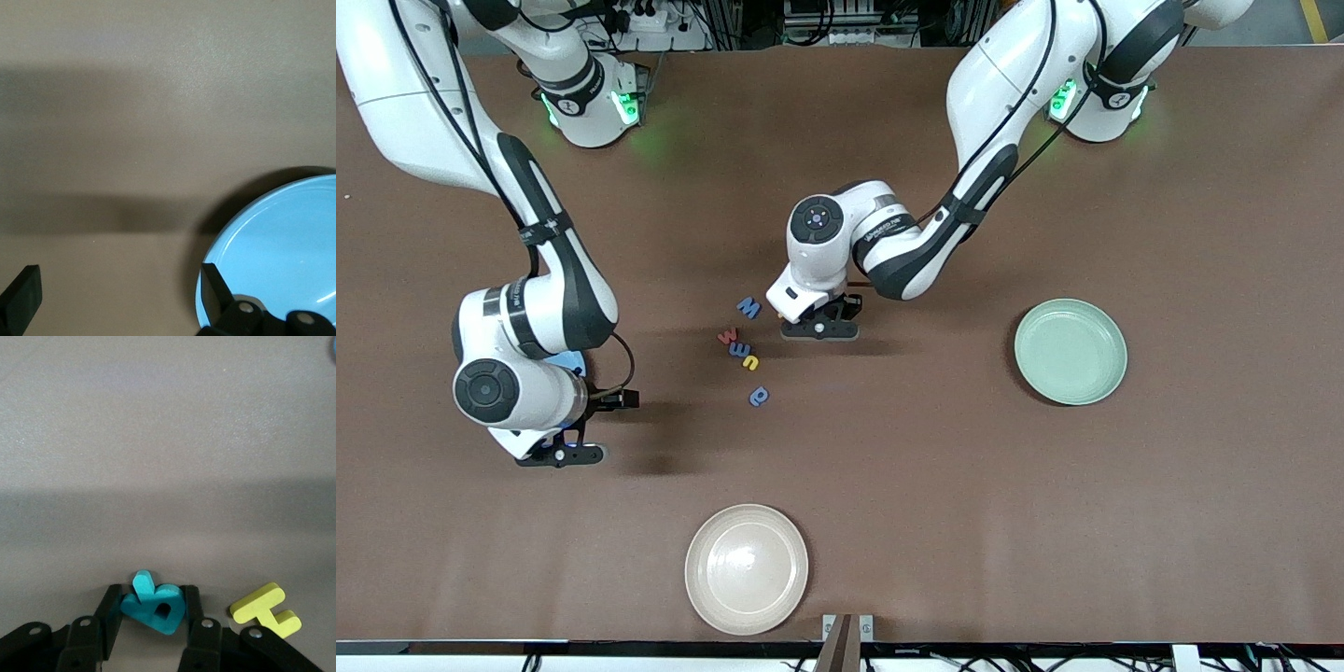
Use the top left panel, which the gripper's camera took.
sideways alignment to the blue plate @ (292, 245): 5.6 in right.
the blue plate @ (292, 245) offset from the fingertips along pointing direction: 2.5 in.
